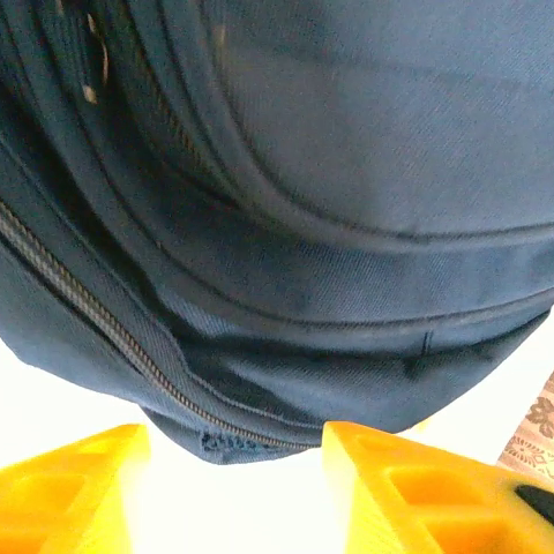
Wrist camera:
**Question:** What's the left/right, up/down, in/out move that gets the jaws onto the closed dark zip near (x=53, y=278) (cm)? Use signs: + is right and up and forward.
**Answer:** (-3.7, 3.2, 1.2)

